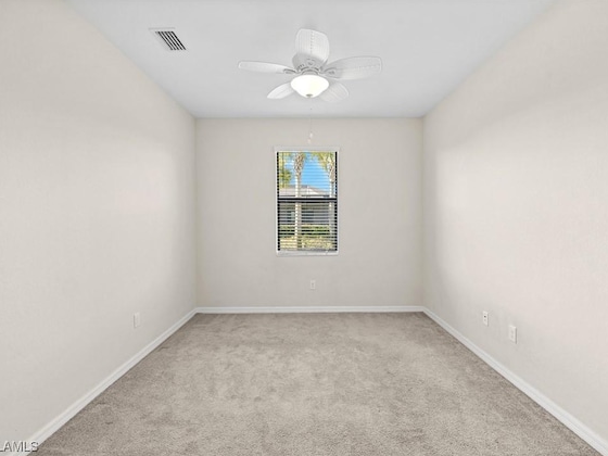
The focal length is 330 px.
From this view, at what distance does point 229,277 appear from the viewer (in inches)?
181

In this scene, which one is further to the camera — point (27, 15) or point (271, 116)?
point (271, 116)

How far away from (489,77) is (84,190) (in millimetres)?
3309

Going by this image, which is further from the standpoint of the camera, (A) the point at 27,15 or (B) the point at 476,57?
(B) the point at 476,57

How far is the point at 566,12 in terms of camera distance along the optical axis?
1957 millimetres

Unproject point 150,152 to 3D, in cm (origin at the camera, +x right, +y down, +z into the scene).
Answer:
(-150, -74, 324)

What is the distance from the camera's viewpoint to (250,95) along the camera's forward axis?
361cm

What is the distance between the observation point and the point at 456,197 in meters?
3.51

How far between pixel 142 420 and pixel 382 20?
3.06 m

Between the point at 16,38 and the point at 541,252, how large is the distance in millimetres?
3344

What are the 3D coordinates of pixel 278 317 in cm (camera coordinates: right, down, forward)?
(-33, 118, 433)

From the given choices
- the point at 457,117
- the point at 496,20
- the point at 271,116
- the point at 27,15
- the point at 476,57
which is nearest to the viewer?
the point at 27,15

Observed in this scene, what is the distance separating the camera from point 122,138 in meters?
2.74

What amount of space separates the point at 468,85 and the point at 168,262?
11.9ft

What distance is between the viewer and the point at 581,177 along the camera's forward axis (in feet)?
6.10

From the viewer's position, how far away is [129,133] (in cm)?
285

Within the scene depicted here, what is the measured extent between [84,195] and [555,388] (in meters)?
3.34

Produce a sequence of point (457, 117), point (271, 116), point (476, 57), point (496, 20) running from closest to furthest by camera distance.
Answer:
point (496, 20)
point (476, 57)
point (457, 117)
point (271, 116)

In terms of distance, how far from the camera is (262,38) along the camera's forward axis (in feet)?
8.12

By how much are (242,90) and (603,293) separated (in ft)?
11.1

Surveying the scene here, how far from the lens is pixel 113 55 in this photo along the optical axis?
8.52ft

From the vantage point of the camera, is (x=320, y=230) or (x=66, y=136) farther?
(x=320, y=230)

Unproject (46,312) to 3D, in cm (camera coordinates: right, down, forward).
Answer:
(-149, 49, 194)
